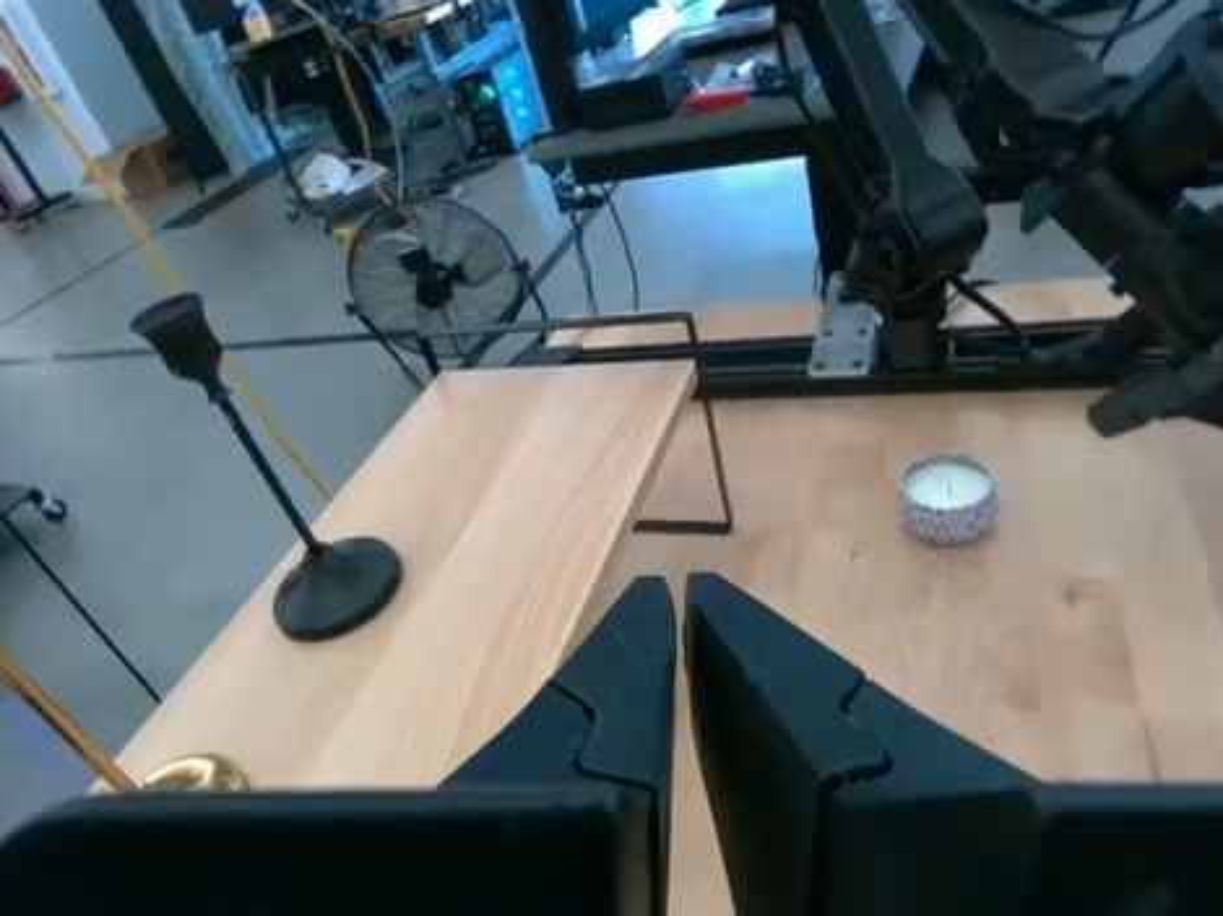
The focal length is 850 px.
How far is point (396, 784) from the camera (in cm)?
33.7
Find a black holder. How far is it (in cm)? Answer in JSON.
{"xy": [336, 589], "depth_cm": 42.3}
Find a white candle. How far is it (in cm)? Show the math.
Pixel: (951, 485)
Edge pixels: (904, 484), (992, 484)
Apparent size = 992 - 904 = 88 px
Actual size ~ 5.5 cm
Distance = focal length * actual size / apparent size = 850 * 5.5 / 88 = 53.1 cm
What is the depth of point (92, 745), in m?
0.313
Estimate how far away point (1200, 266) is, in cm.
44.8
